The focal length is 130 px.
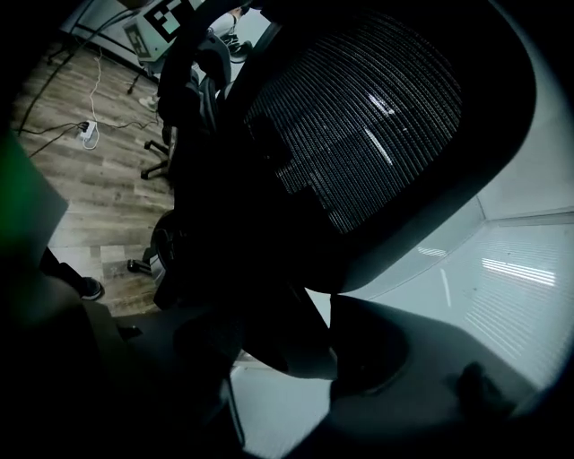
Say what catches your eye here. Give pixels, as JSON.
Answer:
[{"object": "mesh", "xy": [368, 117]}]

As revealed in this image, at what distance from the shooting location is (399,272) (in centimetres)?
84.0

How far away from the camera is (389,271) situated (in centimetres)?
86.9

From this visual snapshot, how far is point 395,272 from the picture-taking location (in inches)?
33.49

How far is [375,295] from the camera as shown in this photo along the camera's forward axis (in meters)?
0.884
